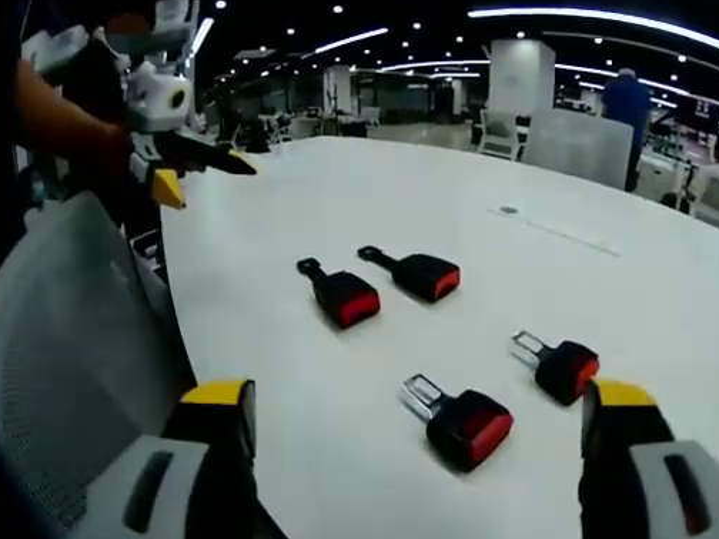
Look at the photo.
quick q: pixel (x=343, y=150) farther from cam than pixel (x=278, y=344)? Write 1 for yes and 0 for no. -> 1
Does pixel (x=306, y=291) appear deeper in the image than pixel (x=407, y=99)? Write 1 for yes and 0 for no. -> 0
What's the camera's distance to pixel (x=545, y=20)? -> approx. 295 centimetres
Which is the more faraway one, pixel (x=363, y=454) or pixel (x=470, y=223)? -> pixel (x=470, y=223)
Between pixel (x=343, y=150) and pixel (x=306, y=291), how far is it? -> approx. 107 centimetres
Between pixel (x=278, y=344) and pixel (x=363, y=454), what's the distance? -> approx. 14 centimetres
